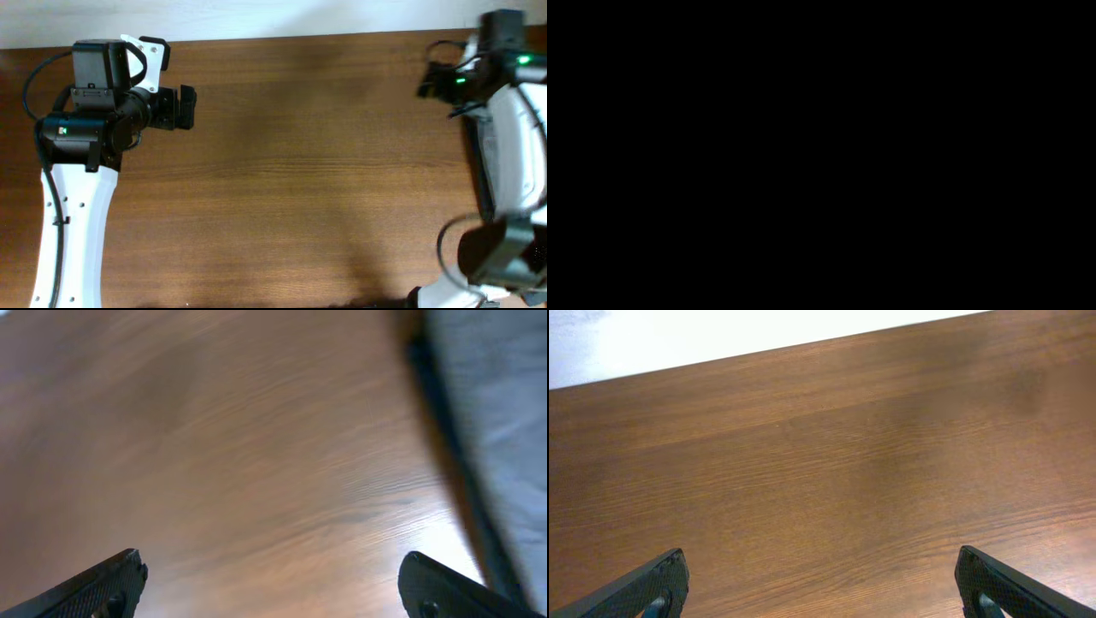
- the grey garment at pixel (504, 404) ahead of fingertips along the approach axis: 19 centimeters
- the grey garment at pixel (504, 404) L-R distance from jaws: right by 22 centimeters
